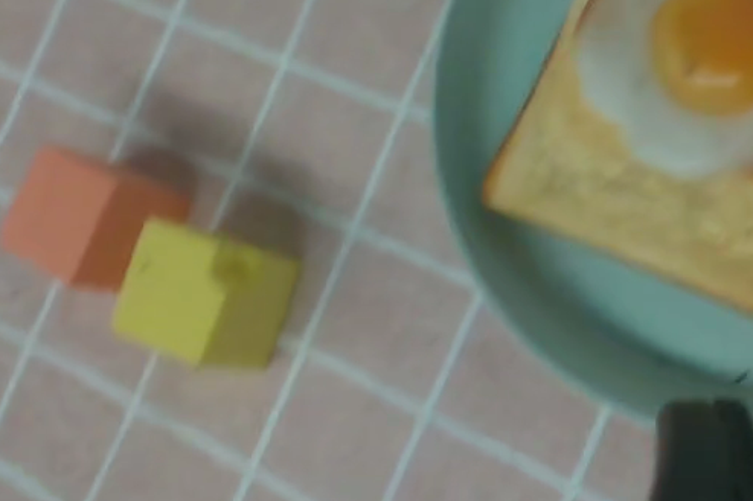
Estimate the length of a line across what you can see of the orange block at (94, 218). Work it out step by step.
Real size ≈ 3.8 cm
Opposite edges: (63, 281), (121, 166)
Size in pixels = √((121 − 63)² + (281 − 166)²) = 129 px
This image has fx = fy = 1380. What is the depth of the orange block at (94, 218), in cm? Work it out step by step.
Depth = focal length × real size ÷ size in pixels = 1380 × 3.8 ÷ 129 = 40.7 cm
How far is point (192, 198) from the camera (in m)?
0.443
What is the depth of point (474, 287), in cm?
39.7
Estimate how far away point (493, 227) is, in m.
0.386
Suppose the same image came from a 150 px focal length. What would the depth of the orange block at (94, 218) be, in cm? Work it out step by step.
Depth = focal length × real size ÷ size in pixels = 150 × 3.8 ÷ 129 = 4.4 cm
